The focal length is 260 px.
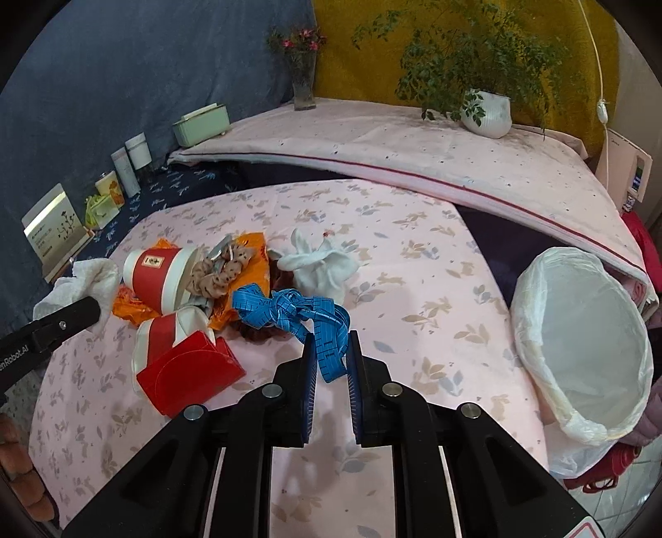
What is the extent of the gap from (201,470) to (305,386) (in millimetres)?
44

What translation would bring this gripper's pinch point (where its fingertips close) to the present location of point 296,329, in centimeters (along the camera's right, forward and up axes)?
(-2.1, 0.7, 0.9)

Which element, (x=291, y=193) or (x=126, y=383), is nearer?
(x=126, y=383)

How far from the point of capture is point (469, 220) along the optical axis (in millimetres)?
404

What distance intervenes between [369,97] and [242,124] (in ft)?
1.858

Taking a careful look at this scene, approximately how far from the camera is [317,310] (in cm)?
12.4

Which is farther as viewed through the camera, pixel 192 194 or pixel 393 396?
pixel 192 194

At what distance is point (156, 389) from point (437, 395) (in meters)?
0.234

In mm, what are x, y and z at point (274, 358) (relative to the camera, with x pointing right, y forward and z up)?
(-51, 217, -71)

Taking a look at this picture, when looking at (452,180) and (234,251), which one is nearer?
(234,251)

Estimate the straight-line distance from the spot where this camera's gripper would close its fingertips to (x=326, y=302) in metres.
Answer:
0.025

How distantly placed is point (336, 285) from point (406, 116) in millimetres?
766

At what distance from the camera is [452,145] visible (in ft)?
1.566

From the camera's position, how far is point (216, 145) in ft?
2.090

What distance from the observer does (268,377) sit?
0.204m

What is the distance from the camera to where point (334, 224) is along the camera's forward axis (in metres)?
0.346

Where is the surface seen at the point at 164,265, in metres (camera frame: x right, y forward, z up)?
(-0.184, 0.238, 0.014)

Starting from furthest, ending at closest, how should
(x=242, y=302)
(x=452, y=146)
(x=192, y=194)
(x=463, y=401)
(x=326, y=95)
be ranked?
(x=326, y=95) > (x=192, y=194) > (x=452, y=146) > (x=463, y=401) > (x=242, y=302)

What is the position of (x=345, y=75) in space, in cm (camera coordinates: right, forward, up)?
(5.7, 88.2, 90.9)

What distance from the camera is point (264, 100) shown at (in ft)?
3.194

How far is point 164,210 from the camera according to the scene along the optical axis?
49.7 centimetres

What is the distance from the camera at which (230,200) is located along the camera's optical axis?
0.438 meters

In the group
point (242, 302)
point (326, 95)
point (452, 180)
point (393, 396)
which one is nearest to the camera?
point (393, 396)

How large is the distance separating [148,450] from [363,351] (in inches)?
7.39

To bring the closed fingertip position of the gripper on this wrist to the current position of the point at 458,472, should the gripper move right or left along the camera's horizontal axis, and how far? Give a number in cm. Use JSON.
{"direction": "right", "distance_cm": 3.4}

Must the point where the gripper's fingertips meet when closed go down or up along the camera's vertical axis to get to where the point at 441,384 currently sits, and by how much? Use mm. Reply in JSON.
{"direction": "down", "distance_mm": 49}

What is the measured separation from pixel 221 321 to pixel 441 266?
0.236 meters
